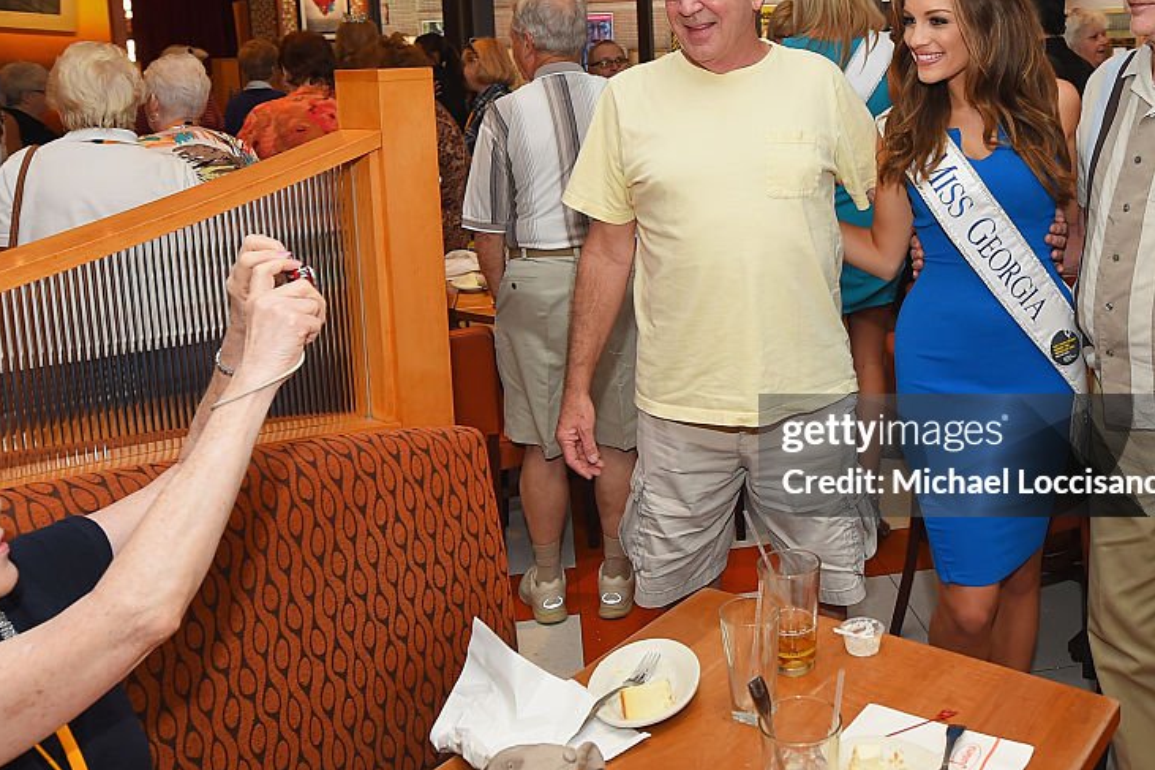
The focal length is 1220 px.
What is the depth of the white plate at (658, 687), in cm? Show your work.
Endpoints: (587, 684), (699, 684)
Actual size ≈ 15.5 cm
Size in pixels = 699 - 587 = 112 px
Distance from the camera = focal length * actual size / size in pixels = 1220 * 15.5 / 112 = 168.8 cm
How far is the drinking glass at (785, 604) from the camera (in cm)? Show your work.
Endpoints: (789, 553), (785, 675)
Actual size ≈ 16.2 cm
Size in pixels = sqrt((789 - 785)^2 + (675 - 553)^2) = 122 px
Distance from the camera = focal length * actual size / size in pixels = 1220 * 16.2 / 122 = 162.0 cm
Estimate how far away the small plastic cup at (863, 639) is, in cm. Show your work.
Endpoints: (834, 630), (886, 630)
Actual size ≈ 7.4 cm
Size in pixels = 886 - 834 = 52 px
Distance from the camera = focal length * actual size / size in pixels = 1220 * 7.4 / 52 = 173.6 cm
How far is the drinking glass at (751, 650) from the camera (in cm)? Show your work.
Endpoints: (736, 595), (754, 723)
Actual size ≈ 16.2 cm
Size in pixels = sqrt((754 - 736)^2 + (723 - 595)^2) = 129 px
Distance from the camera = focal length * actual size / size in pixels = 1220 * 16.2 / 129 = 153.2 cm
